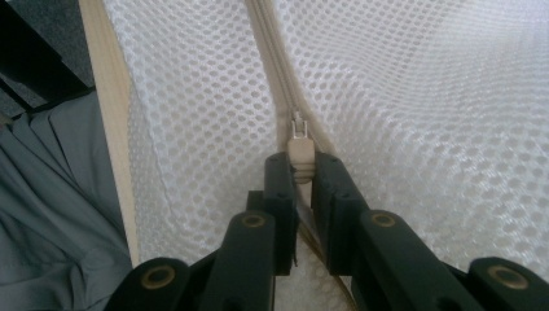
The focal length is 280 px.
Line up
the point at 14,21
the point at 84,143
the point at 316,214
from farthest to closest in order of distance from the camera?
the point at 14,21 → the point at 84,143 → the point at 316,214

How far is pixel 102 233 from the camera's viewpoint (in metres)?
0.199

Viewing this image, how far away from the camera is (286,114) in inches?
4.02

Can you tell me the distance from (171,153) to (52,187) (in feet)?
0.575

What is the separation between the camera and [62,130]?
223 millimetres

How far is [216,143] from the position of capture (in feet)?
0.314

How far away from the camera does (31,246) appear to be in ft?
0.637

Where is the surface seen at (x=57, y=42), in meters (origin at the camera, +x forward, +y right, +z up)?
(0.944, -0.731, 0.387)

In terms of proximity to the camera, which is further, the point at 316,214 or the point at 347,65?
the point at 347,65

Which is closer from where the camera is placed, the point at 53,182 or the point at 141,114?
the point at 141,114

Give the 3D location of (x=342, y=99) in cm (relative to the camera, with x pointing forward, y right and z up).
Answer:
(10.7, 2.6, 2.2)

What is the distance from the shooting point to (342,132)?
107 mm

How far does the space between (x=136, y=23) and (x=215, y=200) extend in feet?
0.223

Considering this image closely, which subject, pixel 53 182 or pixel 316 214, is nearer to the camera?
pixel 316 214

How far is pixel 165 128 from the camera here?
93mm

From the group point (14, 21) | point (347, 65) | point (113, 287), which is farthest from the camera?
point (14, 21)

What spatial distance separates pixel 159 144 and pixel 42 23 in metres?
1.241

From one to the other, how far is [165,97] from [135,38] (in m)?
0.024

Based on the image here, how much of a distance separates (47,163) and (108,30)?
0.402 ft

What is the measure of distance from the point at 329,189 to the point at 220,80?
0.054 metres

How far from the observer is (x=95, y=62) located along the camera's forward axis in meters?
0.160

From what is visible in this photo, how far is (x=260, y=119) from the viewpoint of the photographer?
10.0 centimetres

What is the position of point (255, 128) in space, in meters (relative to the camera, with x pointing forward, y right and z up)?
(0.099, -0.006, 0.010)
